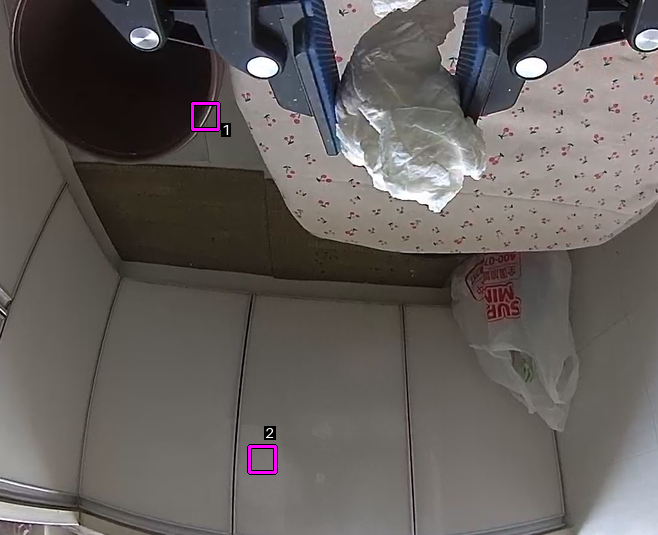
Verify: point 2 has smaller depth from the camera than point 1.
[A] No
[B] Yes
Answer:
[A] No
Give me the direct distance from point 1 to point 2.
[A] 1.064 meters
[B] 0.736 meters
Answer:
[B] 0.736 meters
